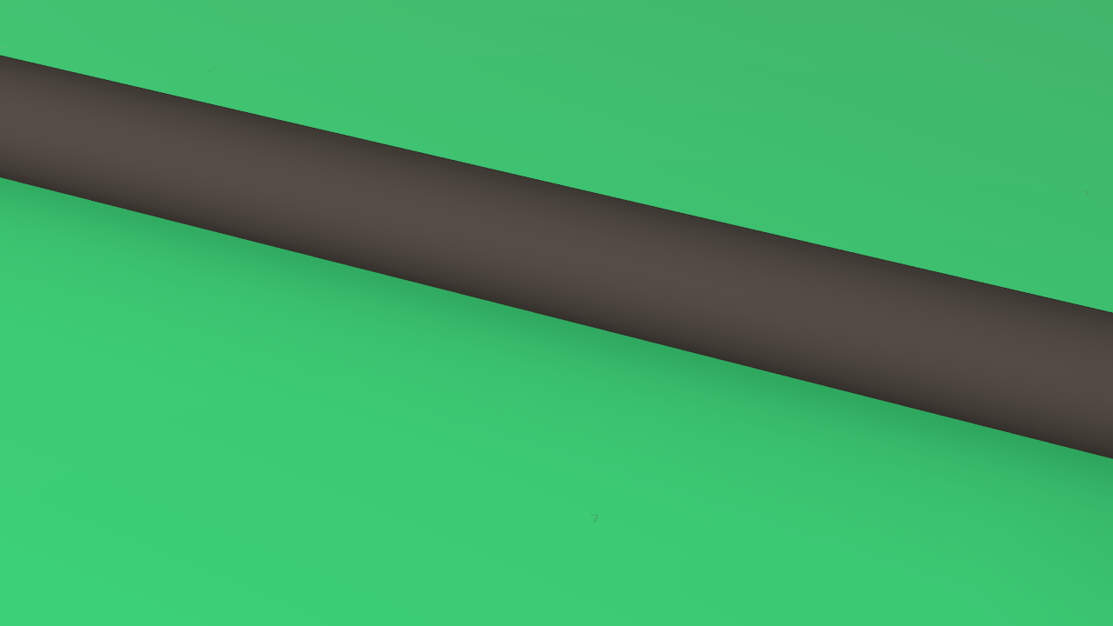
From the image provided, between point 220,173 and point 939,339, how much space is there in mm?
142

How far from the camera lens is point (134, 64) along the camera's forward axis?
50.0 cm

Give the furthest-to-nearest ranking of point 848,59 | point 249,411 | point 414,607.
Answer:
point 848,59
point 249,411
point 414,607

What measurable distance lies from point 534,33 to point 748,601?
230mm

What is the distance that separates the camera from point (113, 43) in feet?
1.675

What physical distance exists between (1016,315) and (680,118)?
0.141 meters

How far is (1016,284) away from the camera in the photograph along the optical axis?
1.402 feet

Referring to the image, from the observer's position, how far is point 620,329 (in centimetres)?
39.3

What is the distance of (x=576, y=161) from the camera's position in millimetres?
467

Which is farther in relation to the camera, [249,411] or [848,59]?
[848,59]

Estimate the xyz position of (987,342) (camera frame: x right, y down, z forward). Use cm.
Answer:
(7.4, 0.5, 36.4)

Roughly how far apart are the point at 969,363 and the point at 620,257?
0.066 metres

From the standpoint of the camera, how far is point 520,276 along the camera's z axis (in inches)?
15.46

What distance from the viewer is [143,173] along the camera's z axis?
417 millimetres

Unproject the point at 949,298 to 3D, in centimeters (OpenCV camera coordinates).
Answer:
(6.8, -0.2, 36.9)

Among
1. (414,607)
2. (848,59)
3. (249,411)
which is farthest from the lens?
(848,59)

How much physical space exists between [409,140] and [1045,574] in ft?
0.619

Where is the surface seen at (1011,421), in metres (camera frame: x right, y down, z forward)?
(0.079, 0.019, 0.367)

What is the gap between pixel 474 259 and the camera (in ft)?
1.297

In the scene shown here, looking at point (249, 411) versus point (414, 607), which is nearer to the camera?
point (414, 607)

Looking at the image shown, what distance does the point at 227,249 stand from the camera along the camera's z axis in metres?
0.424

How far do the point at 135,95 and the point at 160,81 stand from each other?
0.069 metres
